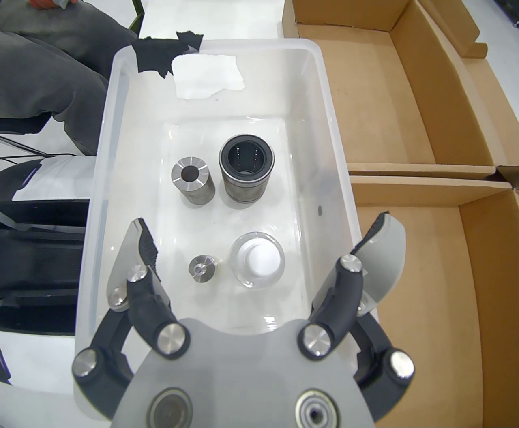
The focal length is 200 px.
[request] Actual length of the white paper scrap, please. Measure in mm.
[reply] 72 mm
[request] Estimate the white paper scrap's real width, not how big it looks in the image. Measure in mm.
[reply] 44 mm
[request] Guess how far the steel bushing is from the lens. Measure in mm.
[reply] 202 mm
